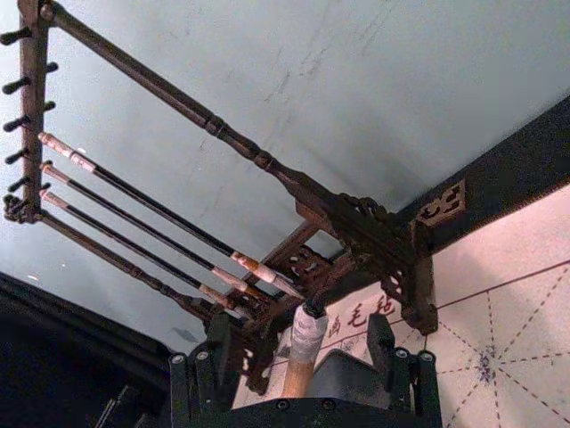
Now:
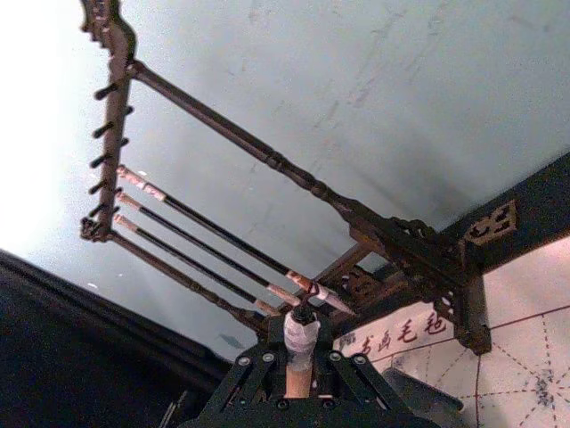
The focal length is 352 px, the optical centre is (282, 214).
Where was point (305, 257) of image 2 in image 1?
[258, 243]
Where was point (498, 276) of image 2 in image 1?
[446, 256]
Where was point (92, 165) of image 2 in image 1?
[6, 128]
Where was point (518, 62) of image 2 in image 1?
[470, 35]
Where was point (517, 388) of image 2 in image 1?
[461, 366]
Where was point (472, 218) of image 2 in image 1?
[424, 200]
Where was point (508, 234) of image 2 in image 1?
[457, 213]
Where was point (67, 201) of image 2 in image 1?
out of view
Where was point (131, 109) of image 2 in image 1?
[55, 66]
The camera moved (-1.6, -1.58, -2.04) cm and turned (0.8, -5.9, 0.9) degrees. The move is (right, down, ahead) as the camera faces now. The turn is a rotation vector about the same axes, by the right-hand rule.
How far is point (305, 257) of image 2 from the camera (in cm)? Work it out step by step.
Match in image 1: (258, 243)
Lens distortion: small
Without the rotation = (258, 243) rotated by (-0.8, 5.9, -0.9) degrees = (295, 248)
Disparity in x = 295 - 305 = -10 px
Pixels from centre = 295 - 282 = 13 px
Depth = (focal length * move right - pixels from centre * move ahead) / disparity = (352 * (-1.6) - 13 * (-2.04)) / (-10) = (-563.2 - (-26.52)) / (-10) = -536.68 / (-10) = 53.7 cm
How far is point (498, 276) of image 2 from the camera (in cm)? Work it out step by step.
Match in image 1: (446, 256)
Lens distortion: small
Without the rotation = (446, 256) rotated by (-0.8, 5.9, -0.9) degrees = (494, 260)
Disparity in y = 260 - 276 = -16 px
Pixels from centre = 260 - 214 = 46 px
Depth = (focal length * move down - pixels from centre * move ahead) / disparity = (352 * (-1.58) - 46 * (-2.04)) / (-16) = (-556.16 - (-93.84)) / (-16) = -462.32 / (-16) = 28.9 cm
